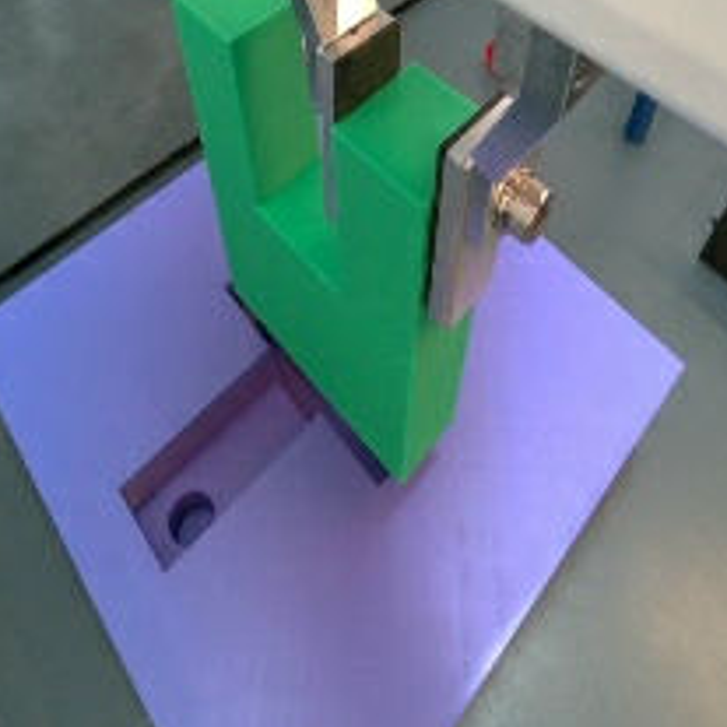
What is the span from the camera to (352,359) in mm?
181

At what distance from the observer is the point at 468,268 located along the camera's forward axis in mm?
127

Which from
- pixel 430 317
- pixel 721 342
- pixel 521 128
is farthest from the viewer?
pixel 721 342

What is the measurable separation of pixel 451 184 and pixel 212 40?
3.39 inches

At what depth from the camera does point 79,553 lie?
0.668 feet

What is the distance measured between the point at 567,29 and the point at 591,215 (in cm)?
31.8

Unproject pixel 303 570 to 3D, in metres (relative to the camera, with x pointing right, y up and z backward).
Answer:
(-0.022, -0.057, -0.203)

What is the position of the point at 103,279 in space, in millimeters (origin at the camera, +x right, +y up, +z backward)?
(-122, 30, -259)

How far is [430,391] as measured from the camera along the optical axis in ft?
0.579

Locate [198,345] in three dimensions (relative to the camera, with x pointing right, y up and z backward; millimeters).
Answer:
(-73, 6, -244)

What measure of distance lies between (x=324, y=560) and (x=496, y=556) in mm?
64

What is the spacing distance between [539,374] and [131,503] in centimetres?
17.7

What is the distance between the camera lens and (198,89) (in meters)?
0.178

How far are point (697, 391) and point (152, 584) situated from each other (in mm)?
285

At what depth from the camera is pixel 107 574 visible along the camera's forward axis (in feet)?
0.659

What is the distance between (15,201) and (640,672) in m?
0.379

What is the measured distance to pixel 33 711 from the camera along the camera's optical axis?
23.1 cm

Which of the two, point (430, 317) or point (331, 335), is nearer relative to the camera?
point (430, 317)

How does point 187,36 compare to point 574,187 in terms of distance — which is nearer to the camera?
point 187,36

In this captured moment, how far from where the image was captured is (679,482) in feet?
0.914

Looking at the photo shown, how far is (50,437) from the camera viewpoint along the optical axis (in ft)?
0.733

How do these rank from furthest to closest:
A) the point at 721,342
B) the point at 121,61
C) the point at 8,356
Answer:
the point at 121,61 > the point at 721,342 > the point at 8,356

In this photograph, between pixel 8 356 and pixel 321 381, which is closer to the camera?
pixel 321 381
